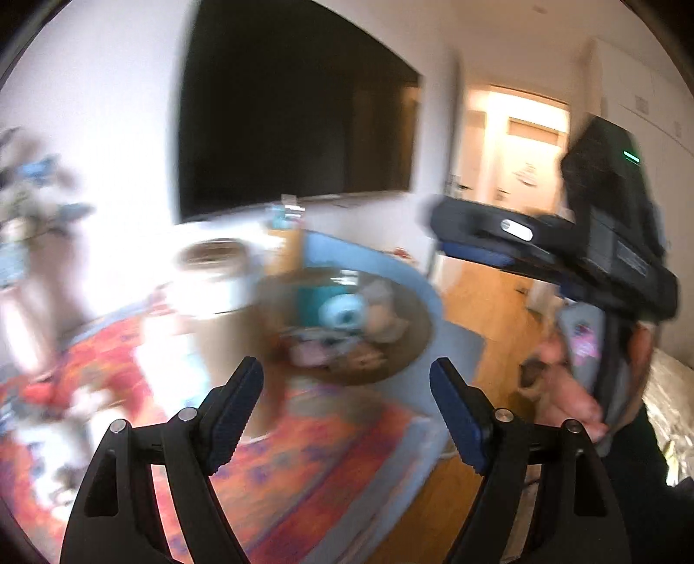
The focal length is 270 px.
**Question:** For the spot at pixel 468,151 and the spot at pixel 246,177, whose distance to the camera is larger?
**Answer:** spot at pixel 468,151

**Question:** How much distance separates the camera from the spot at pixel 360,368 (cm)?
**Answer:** 31.8

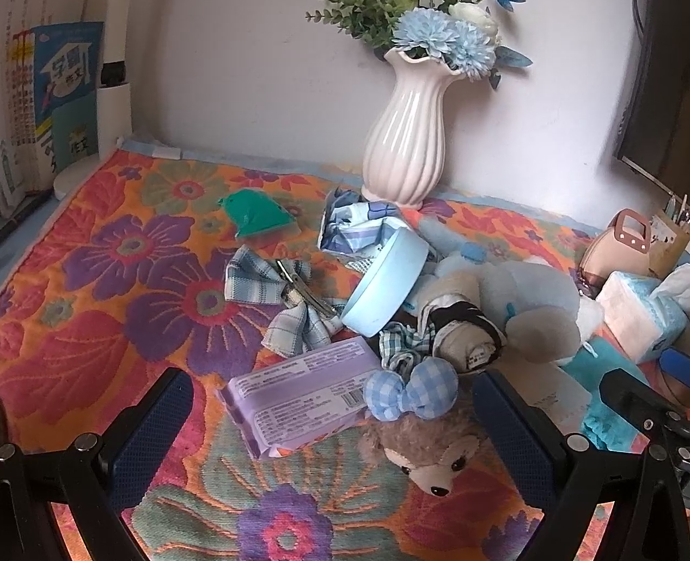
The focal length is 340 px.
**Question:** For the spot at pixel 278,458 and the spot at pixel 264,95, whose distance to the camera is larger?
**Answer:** spot at pixel 264,95

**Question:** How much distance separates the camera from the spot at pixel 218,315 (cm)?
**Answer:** 19.6

